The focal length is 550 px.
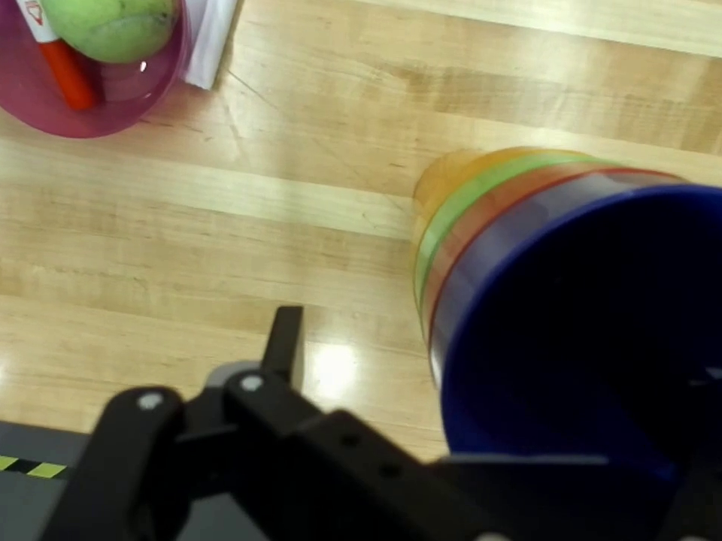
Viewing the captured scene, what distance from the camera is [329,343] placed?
0.361 m

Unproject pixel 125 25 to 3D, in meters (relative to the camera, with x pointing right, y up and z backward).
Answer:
(-0.109, 0.114, -0.254)

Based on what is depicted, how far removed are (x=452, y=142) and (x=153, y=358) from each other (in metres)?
0.239

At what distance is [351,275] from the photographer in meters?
0.348

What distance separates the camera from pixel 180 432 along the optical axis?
0.342 ft

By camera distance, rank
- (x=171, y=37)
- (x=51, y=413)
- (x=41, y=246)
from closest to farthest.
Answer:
1. (x=171, y=37)
2. (x=41, y=246)
3. (x=51, y=413)

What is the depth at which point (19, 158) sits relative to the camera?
334mm

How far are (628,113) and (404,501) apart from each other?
31.0 cm

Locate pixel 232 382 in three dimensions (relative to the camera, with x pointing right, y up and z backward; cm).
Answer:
(-2.7, -2.3, -11.4)

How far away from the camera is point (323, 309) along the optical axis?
0.355 meters

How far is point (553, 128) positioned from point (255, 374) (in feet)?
0.876

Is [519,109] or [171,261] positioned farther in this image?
[171,261]

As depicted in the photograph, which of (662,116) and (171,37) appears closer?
(171,37)

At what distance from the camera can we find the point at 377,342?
1.180 ft

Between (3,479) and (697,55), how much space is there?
178.5cm

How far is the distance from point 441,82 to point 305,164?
0.303ft

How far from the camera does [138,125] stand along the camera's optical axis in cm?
32.8

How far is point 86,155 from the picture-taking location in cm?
33.3

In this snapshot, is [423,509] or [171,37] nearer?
[423,509]

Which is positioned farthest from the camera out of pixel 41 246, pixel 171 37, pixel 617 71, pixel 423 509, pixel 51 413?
pixel 51 413

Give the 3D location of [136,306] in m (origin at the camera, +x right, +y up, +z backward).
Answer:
(-0.146, -0.024, -0.359)

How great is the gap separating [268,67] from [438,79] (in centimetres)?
9.9

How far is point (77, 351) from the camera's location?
36.8 cm
